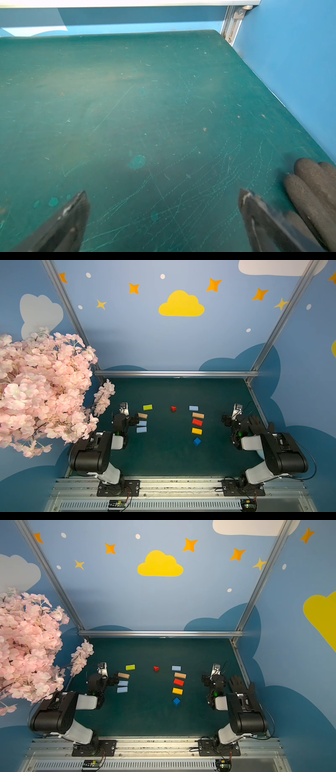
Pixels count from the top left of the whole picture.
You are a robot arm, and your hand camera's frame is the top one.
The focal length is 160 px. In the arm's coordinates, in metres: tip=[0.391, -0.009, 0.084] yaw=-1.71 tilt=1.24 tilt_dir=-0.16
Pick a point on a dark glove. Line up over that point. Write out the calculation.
Dark glove: pixel (334, 199)
Spot straight below the gripper: (162, 235)
Gap right in the image ≈ 0.169 m
Gap up in the image ≈ 0.028 m
Image right, in the arm's axes = (cos(yaw), sin(yaw)) = (cos(-1.71), sin(-1.71)) = (-0.139, -0.990)
Image up, in the arm's axes = (-sin(yaw), cos(yaw)) = (0.990, -0.139)
Move = gap right × image right + gap up × image up = 0.169 × (-0.139, -0.990) + 0.028 × (0.990, -0.139) = (0.004, -0.171) m
New position = tip + move = (0.391, -0.009) + (0.004, -0.171) = (0.395, -0.180) m
Length of the move = √(0.004² + (-0.171)²) = 0.171 m
Lined up already (within 0.02 m)? 0.171 ≥ 0.02, so no
